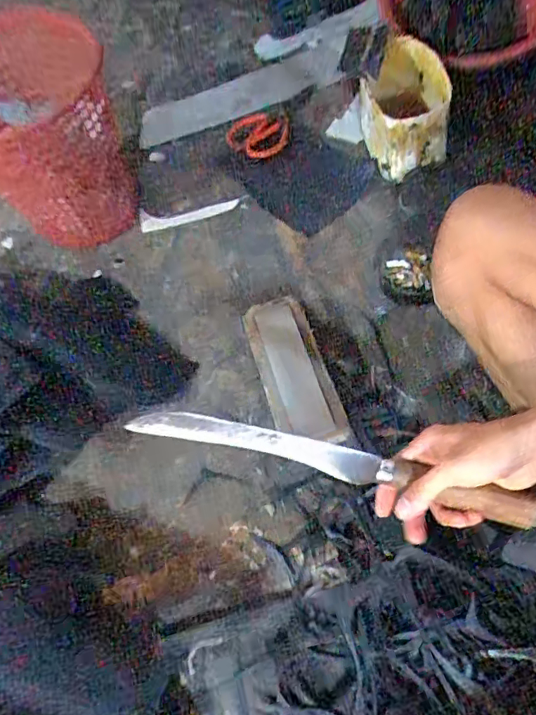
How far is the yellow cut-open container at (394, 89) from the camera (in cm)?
82.6
